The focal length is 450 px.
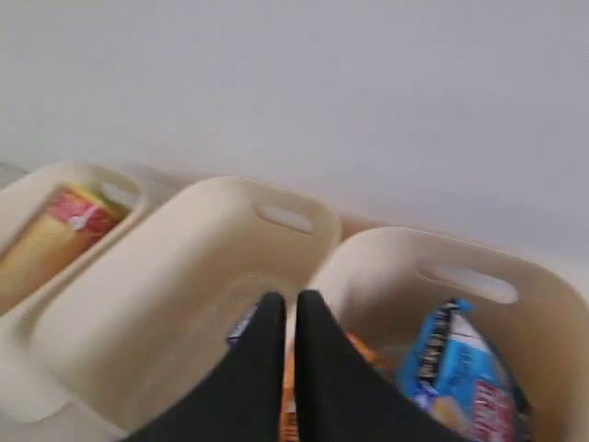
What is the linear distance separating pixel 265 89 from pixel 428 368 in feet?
0.830

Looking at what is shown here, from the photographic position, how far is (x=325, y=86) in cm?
35.2

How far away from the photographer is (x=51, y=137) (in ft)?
2.454

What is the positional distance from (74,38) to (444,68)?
42.0 centimetres

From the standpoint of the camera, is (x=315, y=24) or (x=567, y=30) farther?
(x=315, y=24)

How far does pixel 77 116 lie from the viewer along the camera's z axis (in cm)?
63.7

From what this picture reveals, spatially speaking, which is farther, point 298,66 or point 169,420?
point 298,66

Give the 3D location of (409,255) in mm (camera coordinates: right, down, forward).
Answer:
(100, 46, 390)

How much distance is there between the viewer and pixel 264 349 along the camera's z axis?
0.281 feet

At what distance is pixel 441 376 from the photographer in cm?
29.4

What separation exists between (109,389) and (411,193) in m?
0.312

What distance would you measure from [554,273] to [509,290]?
0.184 feet

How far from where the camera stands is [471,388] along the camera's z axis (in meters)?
0.291

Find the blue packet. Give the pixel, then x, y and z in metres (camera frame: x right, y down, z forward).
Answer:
(459, 363), at (0.108, 0.105, 0.296)

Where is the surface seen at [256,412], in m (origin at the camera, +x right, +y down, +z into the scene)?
(-0.005, 0.030, 0.065)

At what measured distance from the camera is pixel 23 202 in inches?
21.35

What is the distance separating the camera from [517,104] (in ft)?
0.901

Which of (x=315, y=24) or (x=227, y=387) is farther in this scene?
(x=315, y=24)
